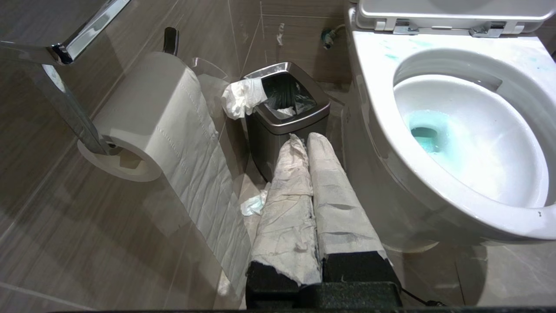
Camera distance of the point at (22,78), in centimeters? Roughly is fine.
About 20 centimeters

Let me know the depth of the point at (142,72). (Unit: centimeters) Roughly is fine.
About 24 centimeters

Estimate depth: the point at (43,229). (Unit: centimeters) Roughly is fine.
About 23 centimeters

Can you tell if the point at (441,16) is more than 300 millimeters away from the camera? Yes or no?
Yes

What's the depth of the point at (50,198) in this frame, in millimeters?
About 235 millimeters

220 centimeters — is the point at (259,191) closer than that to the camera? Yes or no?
Yes

